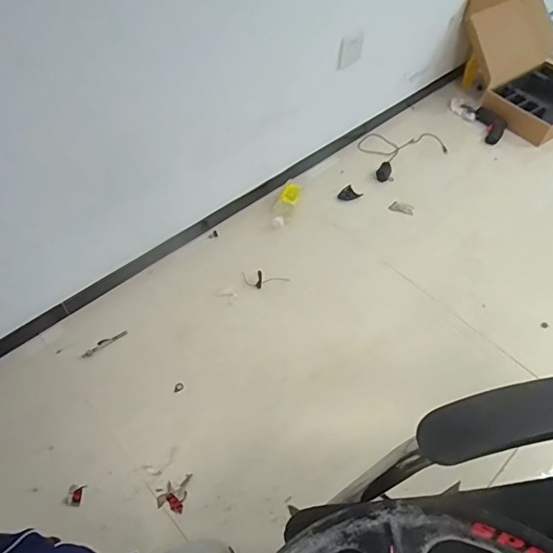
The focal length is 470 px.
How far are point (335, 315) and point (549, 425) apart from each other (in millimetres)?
869

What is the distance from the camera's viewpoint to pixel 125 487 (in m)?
0.924

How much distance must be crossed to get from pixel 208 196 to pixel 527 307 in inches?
34.63

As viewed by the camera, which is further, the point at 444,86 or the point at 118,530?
the point at 444,86

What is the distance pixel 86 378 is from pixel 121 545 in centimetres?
36.1

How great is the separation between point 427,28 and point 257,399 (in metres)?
1.327

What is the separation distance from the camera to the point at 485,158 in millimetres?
1588

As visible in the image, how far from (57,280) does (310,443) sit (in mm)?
662

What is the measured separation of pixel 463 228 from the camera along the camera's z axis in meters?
1.351

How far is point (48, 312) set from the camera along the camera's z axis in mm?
1104

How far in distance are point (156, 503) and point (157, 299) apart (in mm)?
477

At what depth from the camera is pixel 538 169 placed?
1582 mm

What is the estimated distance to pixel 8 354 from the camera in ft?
3.539

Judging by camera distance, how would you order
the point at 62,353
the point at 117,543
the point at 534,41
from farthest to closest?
1. the point at 534,41
2. the point at 62,353
3. the point at 117,543

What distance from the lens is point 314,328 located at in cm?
119.2

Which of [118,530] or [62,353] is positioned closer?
[118,530]

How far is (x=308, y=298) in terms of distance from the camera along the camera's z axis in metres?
1.233

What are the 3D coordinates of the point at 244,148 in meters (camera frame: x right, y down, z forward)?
(-0.085, -0.344, 1.287)

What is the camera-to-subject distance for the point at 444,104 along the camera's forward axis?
5.787 ft

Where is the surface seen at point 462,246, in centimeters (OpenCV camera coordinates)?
(51.8, -8.2, 131.6)

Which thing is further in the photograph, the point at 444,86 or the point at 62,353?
the point at 444,86

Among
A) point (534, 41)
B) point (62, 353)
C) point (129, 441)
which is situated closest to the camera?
point (129, 441)

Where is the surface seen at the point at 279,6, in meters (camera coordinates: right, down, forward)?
(0.006, -0.592, 1.055)
